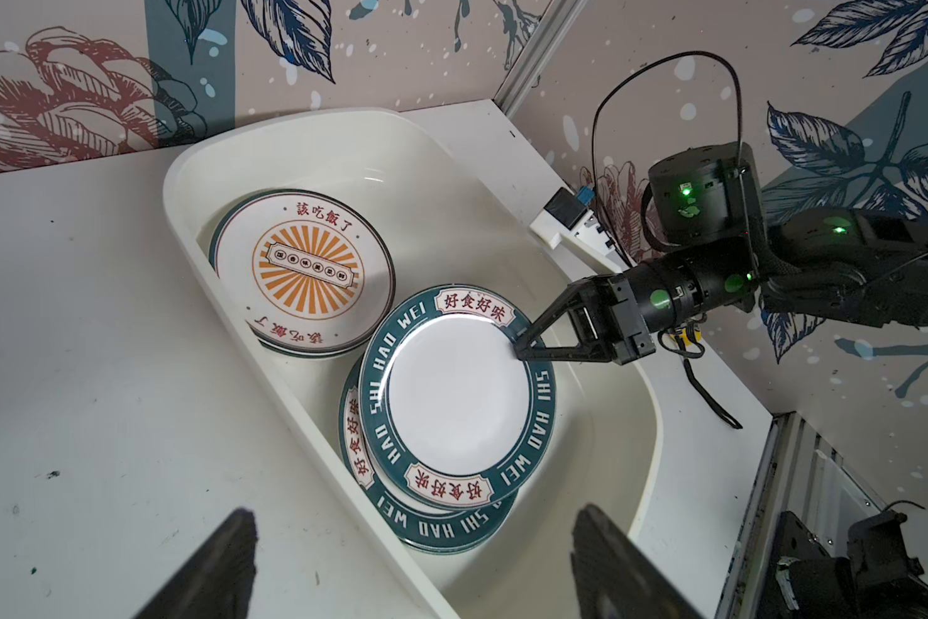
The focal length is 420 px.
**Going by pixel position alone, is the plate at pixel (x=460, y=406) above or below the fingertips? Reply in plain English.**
In the 2D image, the plate at pixel (x=460, y=406) is above the fingertips.

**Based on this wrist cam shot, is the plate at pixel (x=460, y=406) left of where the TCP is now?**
No

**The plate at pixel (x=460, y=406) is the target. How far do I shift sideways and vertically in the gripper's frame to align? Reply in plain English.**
Go 42 mm to the right and 175 mm down.

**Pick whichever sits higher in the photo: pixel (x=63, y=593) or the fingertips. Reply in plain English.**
In the photo, the fingertips appear higher than pixel (x=63, y=593).

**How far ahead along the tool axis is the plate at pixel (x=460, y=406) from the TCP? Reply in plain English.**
231 mm.

